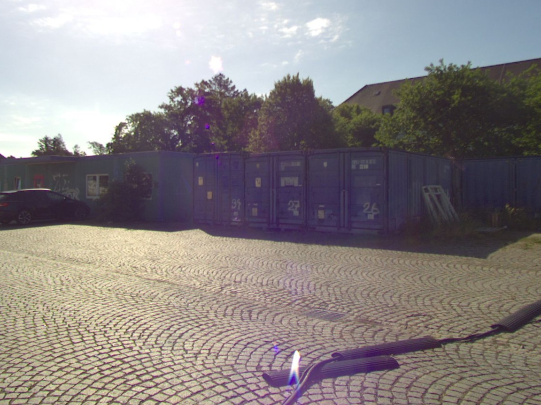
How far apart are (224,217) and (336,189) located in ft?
14.9

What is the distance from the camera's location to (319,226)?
14.8 m

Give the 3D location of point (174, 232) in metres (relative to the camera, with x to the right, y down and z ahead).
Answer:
(-3.54, 1.07, 17.00)

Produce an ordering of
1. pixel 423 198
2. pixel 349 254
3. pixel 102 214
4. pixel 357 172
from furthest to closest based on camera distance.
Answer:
pixel 102 214, pixel 423 198, pixel 357 172, pixel 349 254

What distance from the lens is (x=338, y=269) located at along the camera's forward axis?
368 inches

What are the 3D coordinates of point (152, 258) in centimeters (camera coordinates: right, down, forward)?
(-280, 128, 1090)

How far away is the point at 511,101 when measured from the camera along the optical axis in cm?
2922

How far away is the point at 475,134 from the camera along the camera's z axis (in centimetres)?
2980

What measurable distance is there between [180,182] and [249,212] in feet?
17.5

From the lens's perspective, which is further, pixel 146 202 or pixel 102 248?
pixel 146 202

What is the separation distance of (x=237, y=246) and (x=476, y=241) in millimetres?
6704

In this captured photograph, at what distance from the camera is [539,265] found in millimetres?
9761

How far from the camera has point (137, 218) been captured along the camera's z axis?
65.5 feet

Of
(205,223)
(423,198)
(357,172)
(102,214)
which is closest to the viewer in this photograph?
(357,172)

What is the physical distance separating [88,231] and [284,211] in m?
7.81

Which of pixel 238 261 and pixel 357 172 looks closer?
pixel 238 261

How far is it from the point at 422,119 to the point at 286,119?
15414 mm

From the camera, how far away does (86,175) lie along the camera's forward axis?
2230 cm

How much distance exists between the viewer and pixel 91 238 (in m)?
14.9

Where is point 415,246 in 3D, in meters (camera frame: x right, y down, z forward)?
(3.70, 1.11, 12.59)

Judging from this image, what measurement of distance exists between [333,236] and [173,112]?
1610 inches

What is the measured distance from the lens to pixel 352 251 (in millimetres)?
12001
